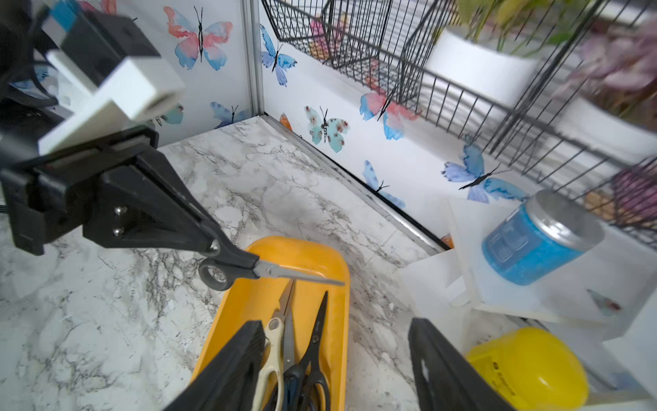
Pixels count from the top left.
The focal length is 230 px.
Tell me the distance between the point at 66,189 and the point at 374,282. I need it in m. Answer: 0.387 m.
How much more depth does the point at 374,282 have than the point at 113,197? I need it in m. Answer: 0.268 m.
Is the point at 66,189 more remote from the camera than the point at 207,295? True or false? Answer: False.
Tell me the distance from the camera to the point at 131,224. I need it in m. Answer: 0.162 m.
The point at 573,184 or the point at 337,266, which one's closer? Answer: The point at 573,184.
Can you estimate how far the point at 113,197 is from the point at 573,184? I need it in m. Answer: 0.353 m.
